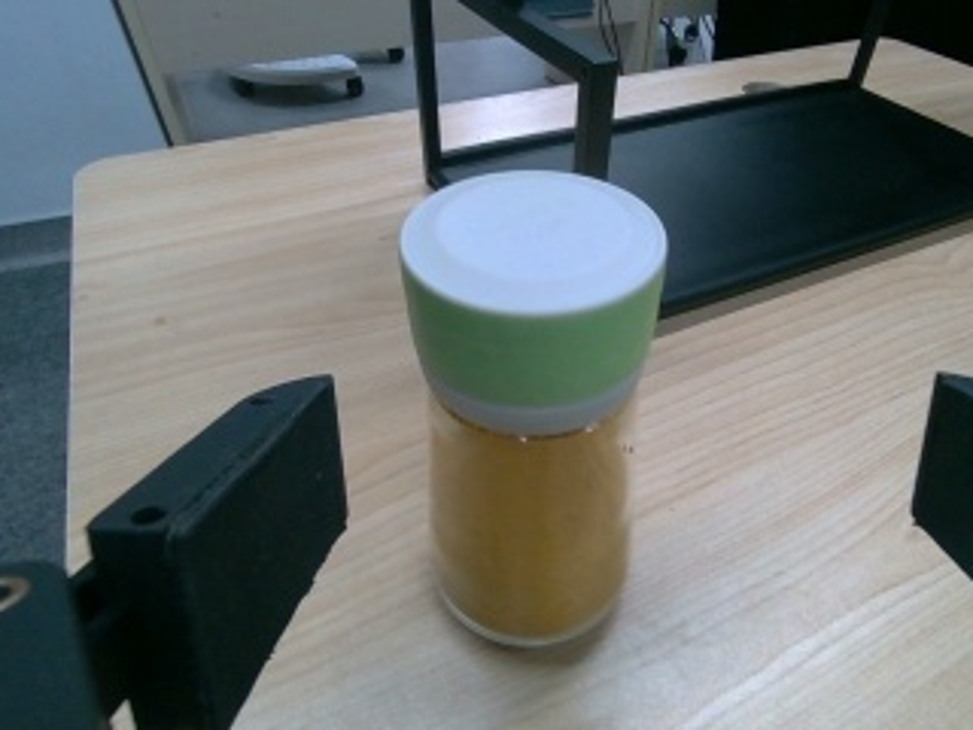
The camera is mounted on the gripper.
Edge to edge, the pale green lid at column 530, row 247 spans 5.7 centimetres.
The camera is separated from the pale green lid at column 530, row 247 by 15.4 centimetres.
